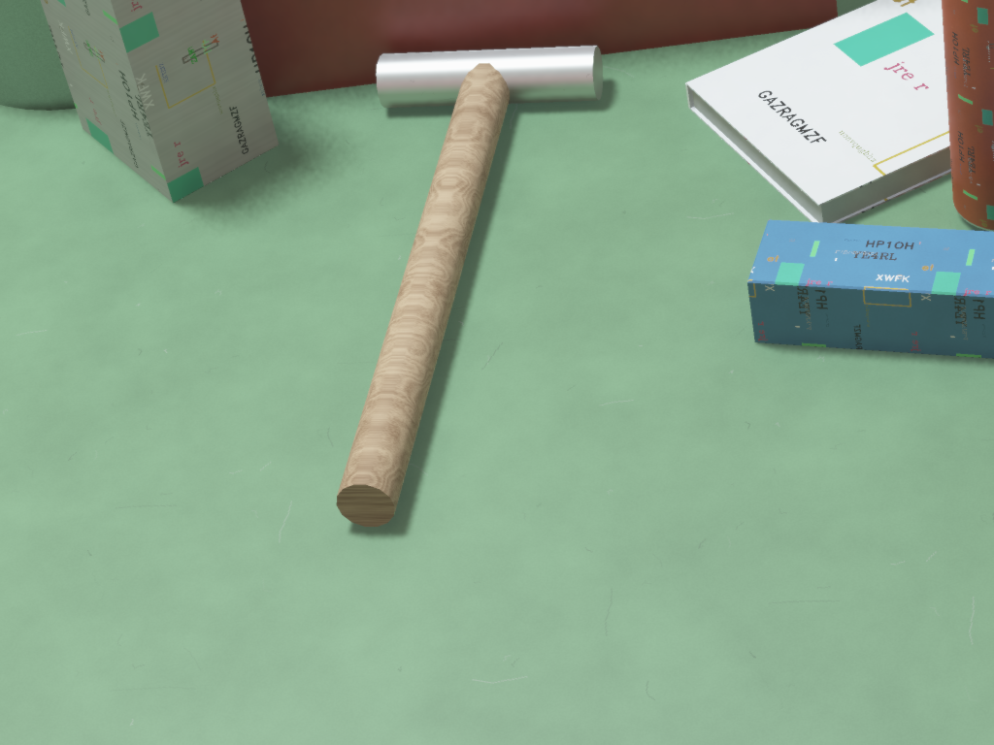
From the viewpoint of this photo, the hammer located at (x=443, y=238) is 1171mm away.
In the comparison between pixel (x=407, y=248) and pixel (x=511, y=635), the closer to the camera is pixel (x=511, y=635).
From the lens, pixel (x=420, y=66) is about 1278mm away.
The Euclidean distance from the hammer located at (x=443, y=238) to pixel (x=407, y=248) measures 43mm.
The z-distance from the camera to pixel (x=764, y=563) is 1019mm.
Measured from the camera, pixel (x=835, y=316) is 1095mm away.
